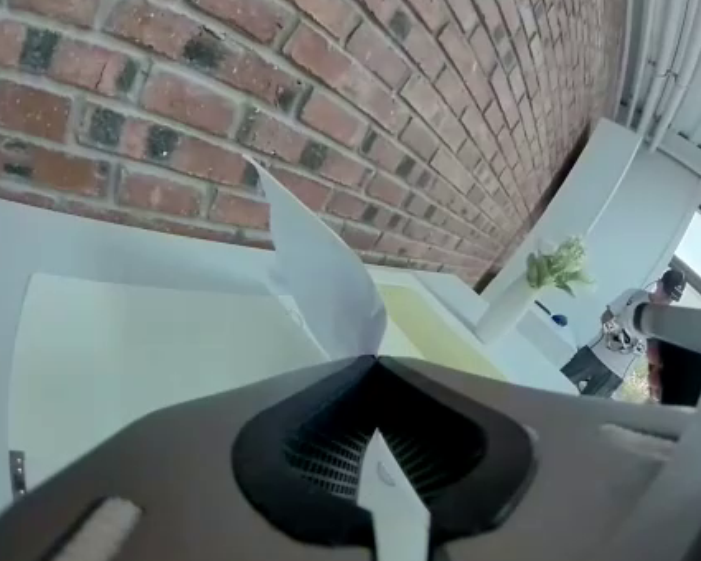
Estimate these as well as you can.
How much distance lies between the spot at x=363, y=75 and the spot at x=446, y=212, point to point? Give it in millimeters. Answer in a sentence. The vector from the spot at x=363, y=75 to the spot at x=446, y=212 has a length of 458 millimeters.
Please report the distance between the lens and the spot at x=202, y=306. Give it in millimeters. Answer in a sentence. The z-distance from the camera to the spot at x=202, y=306 is 248 millimeters.
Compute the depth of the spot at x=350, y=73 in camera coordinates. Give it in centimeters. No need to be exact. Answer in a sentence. The distance between the lens and the spot at x=350, y=73 is 27 centimeters.
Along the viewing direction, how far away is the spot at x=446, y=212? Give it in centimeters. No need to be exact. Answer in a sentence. Relative to the camera, the spot at x=446, y=212 sits at a depth of 64 centimeters.
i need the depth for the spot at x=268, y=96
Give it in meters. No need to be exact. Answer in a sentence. The distance between the lens and the spot at x=268, y=96 is 0.25 meters.
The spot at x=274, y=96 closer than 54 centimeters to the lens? Yes.
